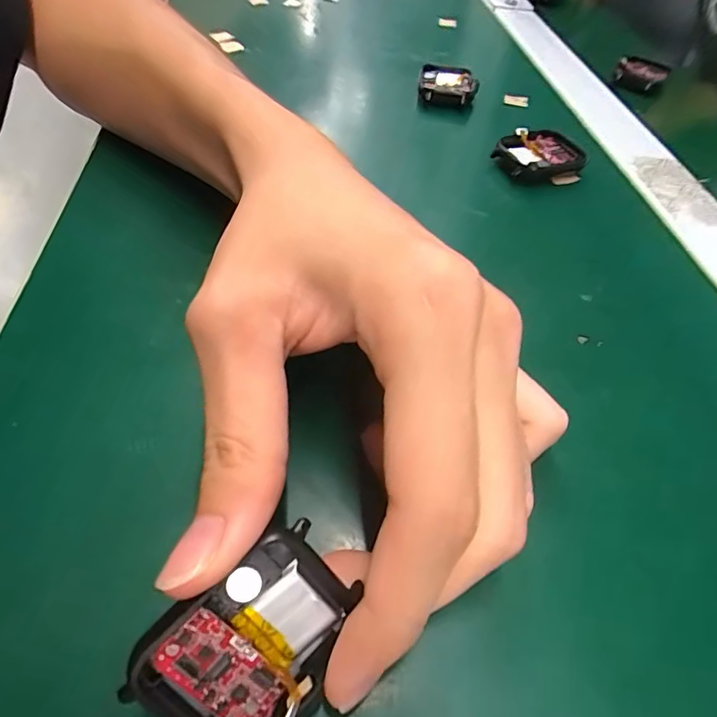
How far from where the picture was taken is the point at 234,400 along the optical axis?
0.365 ft

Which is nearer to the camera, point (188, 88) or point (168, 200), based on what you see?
point (188, 88)

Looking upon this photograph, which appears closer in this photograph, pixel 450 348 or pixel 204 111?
pixel 450 348

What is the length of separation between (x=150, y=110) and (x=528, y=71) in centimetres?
26.7

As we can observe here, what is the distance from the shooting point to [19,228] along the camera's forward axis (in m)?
1.450

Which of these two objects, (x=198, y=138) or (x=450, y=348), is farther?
(x=198, y=138)

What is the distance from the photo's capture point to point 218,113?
7.07 inches

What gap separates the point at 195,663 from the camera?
10.1 cm

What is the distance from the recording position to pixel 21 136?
4.964 feet

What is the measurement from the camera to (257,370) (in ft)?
0.377

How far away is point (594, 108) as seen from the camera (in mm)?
348

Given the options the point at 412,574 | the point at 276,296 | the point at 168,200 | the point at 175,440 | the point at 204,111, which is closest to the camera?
the point at 412,574

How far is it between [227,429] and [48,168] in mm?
1839

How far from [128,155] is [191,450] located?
7.34 inches

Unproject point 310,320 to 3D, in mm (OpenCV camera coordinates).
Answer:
(-12, -10, 123)

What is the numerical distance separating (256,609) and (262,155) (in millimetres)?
135

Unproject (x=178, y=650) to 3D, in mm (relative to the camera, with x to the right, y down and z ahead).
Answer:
(-38, 61, 100)

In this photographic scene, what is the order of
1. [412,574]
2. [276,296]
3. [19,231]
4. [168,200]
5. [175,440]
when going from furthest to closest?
1. [19,231]
2. [168,200]
3. [175,440]
4. [276,296]
5. [412,574]

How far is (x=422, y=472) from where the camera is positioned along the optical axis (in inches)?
3.79

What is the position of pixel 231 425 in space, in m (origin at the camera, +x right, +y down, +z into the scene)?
(-0.029, 0.015, 0.109)

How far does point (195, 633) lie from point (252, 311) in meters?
0.073

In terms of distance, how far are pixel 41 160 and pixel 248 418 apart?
6.090 ft

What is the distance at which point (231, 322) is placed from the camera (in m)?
0.115
